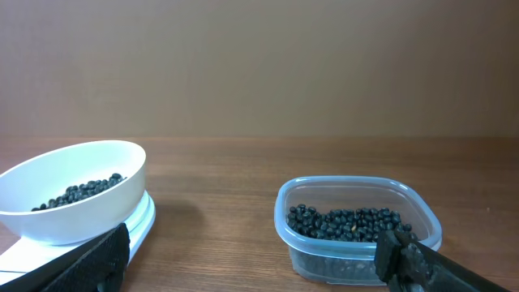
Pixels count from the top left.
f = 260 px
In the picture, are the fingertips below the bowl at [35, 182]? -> Yes.
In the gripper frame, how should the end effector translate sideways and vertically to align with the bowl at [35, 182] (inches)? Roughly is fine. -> It's 12 inches left and 5 inches down in the gripper's frame.
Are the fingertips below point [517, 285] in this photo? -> No.
